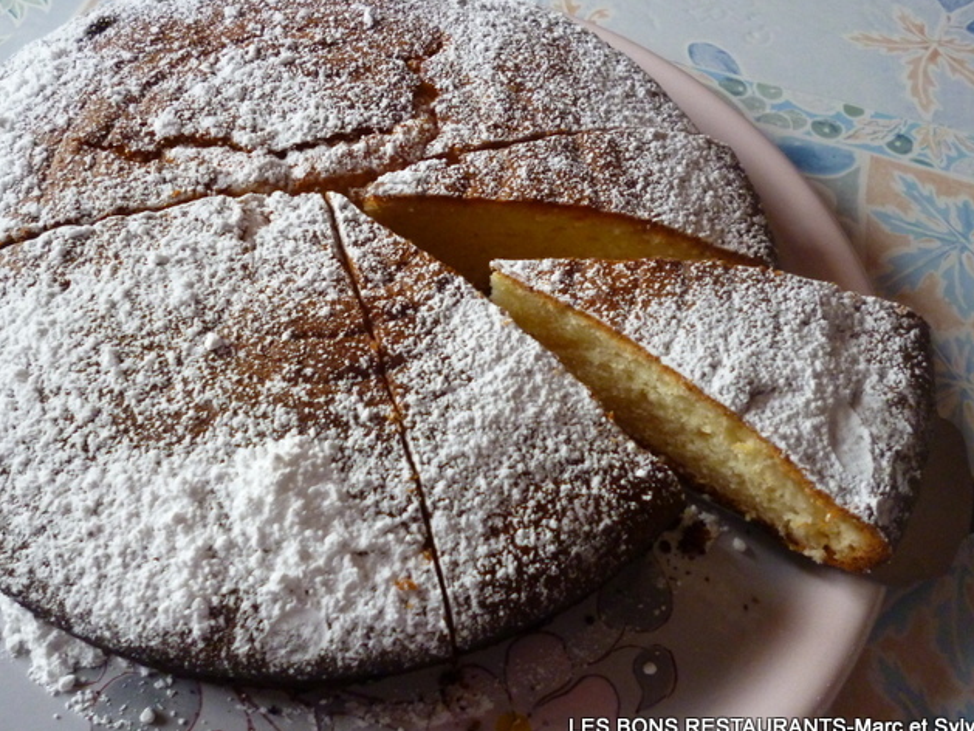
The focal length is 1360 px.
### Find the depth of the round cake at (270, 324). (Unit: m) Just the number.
0.342

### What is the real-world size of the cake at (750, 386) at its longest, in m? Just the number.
0.118

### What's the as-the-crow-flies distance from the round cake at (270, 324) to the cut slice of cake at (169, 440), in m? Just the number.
0.040

